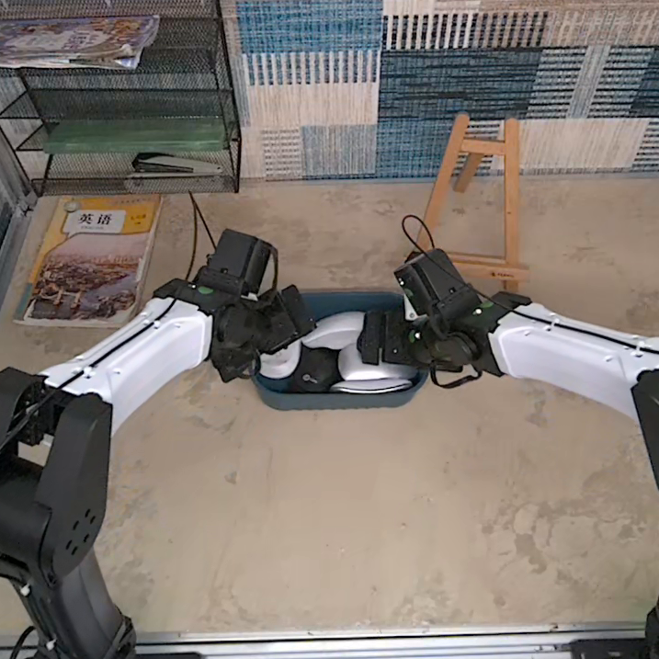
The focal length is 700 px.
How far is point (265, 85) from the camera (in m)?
1.114
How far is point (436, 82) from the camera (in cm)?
111.3
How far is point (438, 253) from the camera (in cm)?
76.2
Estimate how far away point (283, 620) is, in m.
0.796
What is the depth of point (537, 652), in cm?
78.1
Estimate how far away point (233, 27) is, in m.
1.029
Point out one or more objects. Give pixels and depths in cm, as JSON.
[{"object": "black stapler", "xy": [147, 161], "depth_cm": 112.0}, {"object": "magazine on shelf top", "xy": [37, 42], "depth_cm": 88.4}, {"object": "black wire mesh shelf", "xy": [146, 126], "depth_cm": 113.2}]
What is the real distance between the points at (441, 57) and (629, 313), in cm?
48.4
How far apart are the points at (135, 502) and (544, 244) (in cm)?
72.7
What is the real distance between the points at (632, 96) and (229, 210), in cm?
69.5
